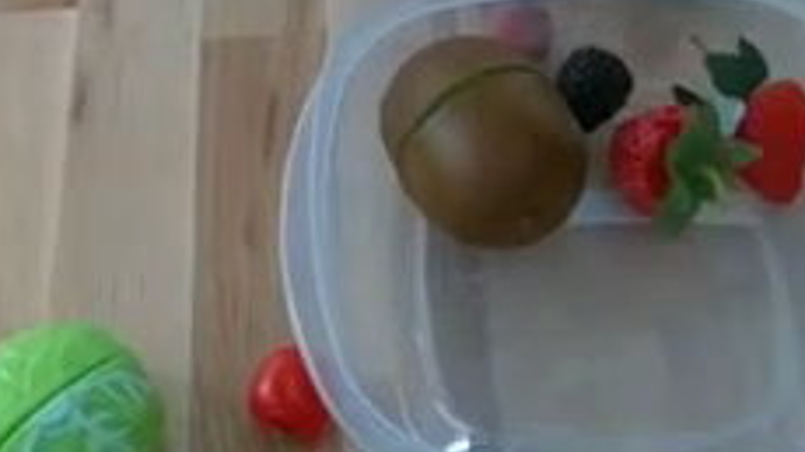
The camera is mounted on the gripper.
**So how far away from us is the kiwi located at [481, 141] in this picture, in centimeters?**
The camera is 31.7 centimeters from the kiwi located at [481, 141].

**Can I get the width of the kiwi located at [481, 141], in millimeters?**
Looks like 53 millimeters.

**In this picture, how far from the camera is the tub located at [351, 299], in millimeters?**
Roughly 338 millimeters.

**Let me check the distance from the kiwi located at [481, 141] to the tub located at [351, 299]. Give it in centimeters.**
Roughly 6.0 centimeters.

